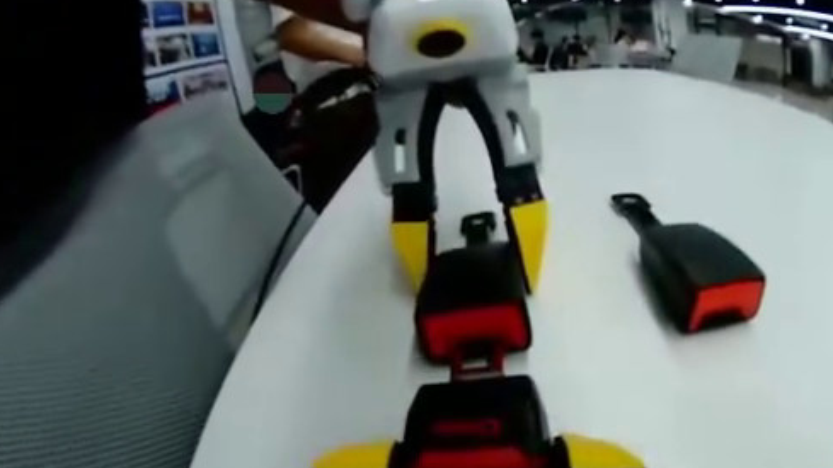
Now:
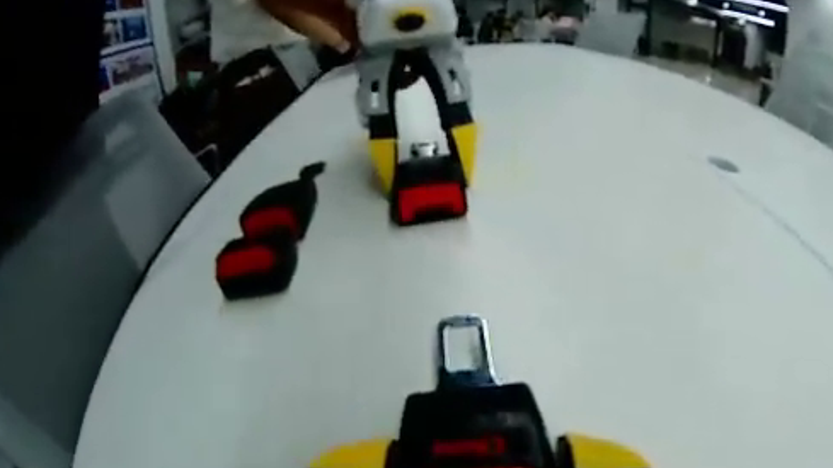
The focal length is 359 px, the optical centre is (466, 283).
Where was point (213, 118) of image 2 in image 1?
[297, 138]
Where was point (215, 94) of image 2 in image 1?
[297, 114]
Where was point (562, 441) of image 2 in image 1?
on the gripper
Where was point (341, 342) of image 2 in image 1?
out of view
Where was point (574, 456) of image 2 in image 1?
on the gripper
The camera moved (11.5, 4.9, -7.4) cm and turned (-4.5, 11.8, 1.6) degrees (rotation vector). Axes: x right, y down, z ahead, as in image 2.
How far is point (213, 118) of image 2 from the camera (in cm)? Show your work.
Match in image 1: (297, 138)
Lens distortion: too large to triangulate
Estimated depth ≈ 103.3 cm
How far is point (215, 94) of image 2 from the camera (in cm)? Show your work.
Match in image 1: (297, 114)
Lens distortion: too large to triangulate
Estimated depth ≈ 99.1 cm
